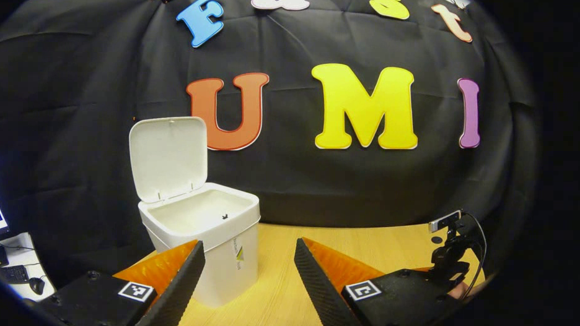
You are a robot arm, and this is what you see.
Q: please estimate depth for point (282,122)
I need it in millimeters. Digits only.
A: 609
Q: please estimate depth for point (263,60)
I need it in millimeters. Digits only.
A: 577
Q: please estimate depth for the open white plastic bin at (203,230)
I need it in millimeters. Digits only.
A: 256
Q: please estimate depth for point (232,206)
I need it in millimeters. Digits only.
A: 436
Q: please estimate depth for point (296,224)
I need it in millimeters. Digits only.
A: 709
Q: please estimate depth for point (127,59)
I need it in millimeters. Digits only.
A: 514
